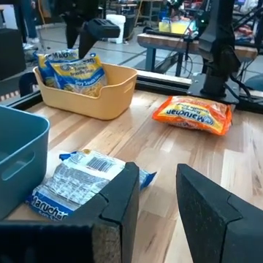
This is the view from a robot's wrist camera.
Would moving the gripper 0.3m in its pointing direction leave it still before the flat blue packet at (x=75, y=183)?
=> no
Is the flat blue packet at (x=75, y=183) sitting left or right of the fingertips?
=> left
